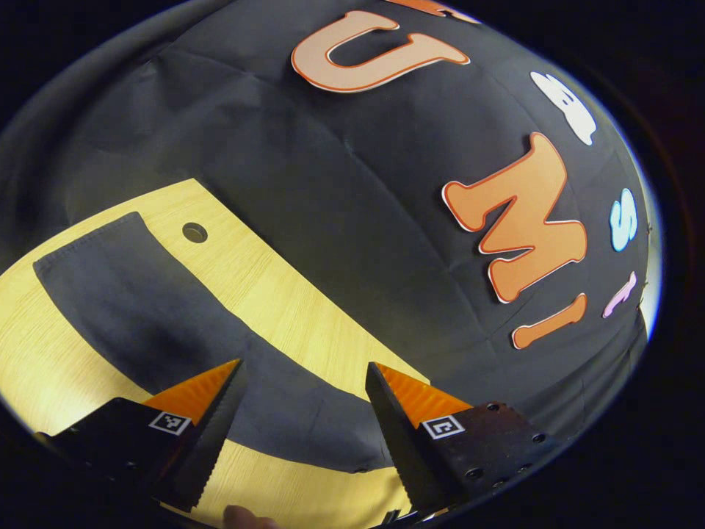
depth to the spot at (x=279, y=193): 49.9 centimetres.
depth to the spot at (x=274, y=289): 51.1 centimetres.
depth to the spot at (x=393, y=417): 8.7 centimetres.
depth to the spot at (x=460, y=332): 61.3 centimetres.
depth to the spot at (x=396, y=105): 32.5 centimetres.
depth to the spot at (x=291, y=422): 30.6 centimetres.
